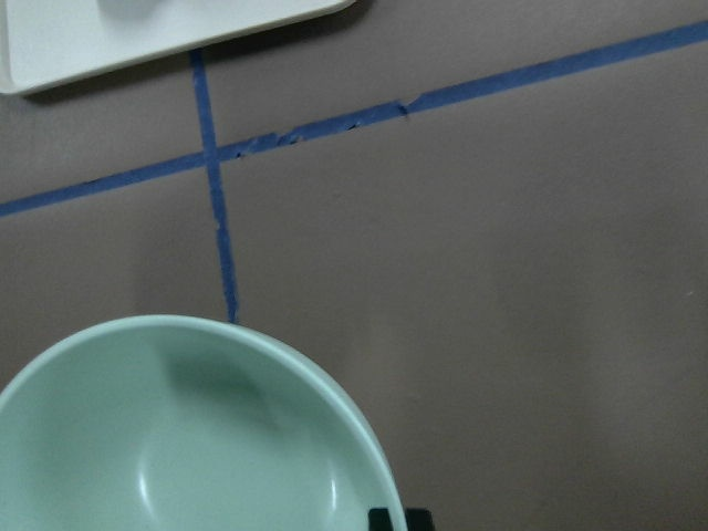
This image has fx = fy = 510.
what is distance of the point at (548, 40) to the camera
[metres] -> 0.271m.
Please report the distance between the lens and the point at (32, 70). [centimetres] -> 37.0cm.
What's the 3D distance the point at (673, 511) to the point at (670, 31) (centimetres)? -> 23.9cm.
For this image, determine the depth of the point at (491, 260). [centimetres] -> 27.9cm.
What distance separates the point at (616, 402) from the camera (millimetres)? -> 260mm.
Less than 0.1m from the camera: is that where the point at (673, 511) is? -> Nope.
